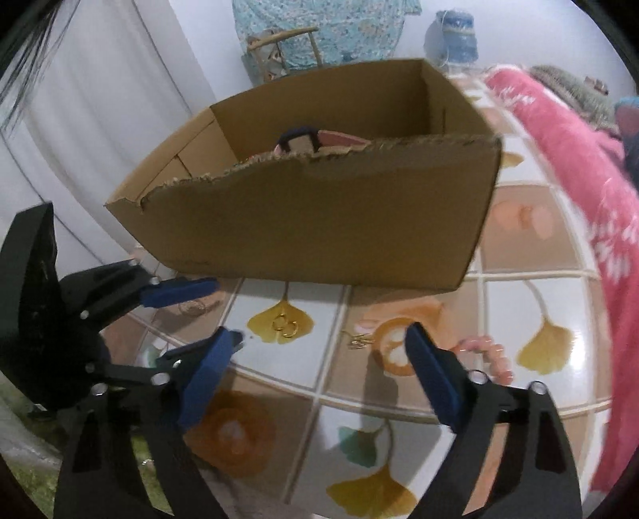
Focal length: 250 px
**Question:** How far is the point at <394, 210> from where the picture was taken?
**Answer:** Around 10.4 centimetres.

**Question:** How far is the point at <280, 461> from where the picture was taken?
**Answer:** Around 11.2 centimetres.

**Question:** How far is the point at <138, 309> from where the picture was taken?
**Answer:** Around 22.8 centimetres.

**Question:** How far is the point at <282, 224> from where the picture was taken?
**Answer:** Around 13.1 centimetres.

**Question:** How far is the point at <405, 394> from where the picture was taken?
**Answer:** Around 12.0 centimetres.

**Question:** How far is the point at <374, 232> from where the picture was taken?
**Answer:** Around 12.0 centimetres.

